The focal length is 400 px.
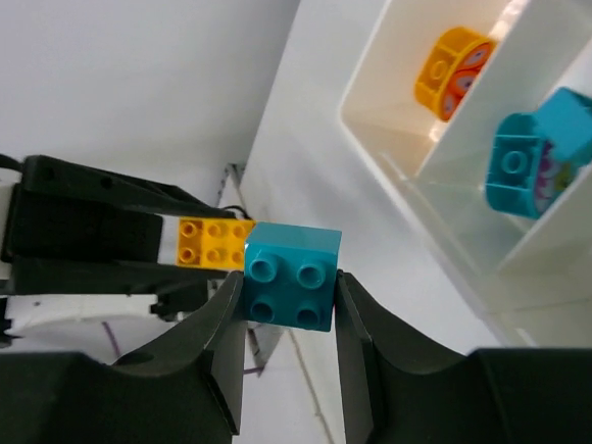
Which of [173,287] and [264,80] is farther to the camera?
[264,80]

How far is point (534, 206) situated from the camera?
224mm

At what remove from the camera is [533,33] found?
0.727 ft

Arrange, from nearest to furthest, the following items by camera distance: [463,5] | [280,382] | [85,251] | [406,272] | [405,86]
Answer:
1. [85,251]
2. [463,5]
3. [405,86]
4. [406,272]
5. [280,382]

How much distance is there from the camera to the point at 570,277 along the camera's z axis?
23.8 cm

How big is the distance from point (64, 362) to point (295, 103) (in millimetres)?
603

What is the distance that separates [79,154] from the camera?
0.78 meters

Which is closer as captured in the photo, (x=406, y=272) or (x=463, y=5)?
(x=463, y=5)

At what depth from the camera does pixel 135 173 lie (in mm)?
843

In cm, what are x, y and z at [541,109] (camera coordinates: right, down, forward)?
(12.3, -5.6, 19.7)

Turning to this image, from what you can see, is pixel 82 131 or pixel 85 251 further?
pixel 82 131

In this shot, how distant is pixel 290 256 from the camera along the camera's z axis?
0.13 meters

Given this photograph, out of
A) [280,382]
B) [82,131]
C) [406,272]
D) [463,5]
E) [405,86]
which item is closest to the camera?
[463,5]

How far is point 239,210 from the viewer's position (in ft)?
2.56

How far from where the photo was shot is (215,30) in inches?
27.73

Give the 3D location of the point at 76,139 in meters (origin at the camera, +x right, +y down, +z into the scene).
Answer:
(-0.417, -0.157, 0.760)

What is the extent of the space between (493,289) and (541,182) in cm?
6.8

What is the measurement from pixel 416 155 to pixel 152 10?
560 millimetres

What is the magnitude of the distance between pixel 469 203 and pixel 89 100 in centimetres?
69.2

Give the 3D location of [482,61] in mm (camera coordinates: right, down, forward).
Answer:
(132, -114, 281)

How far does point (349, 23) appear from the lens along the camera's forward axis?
48.9 cm

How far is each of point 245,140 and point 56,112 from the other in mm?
354

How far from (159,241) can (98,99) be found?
1.778ft
